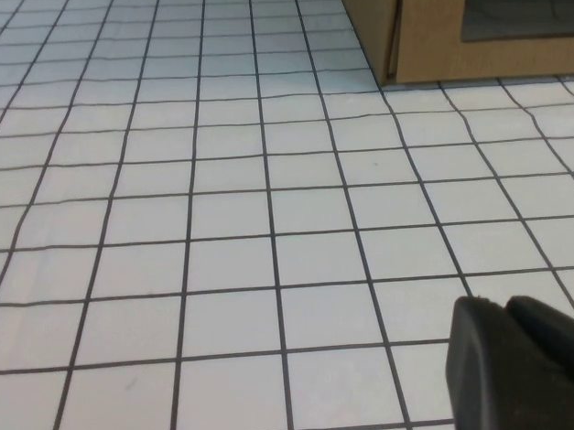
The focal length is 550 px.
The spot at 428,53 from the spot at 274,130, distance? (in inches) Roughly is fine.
The straight-line distance between the spot at 428,53 and the spot at 274,130 is 5 inches.

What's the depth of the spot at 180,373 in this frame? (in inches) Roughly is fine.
The image puts the spot at 180,373 at a depth of 10 inches.

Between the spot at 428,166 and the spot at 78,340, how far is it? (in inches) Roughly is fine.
Measured point to point, the spot at 78,340 and the spot at 428,166 are 9 inches apart.

